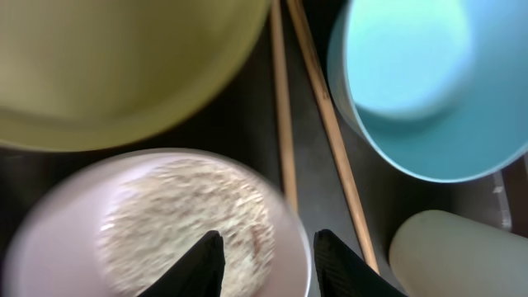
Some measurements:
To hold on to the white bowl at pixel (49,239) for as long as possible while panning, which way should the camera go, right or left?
left
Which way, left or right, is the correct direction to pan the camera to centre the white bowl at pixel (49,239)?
left
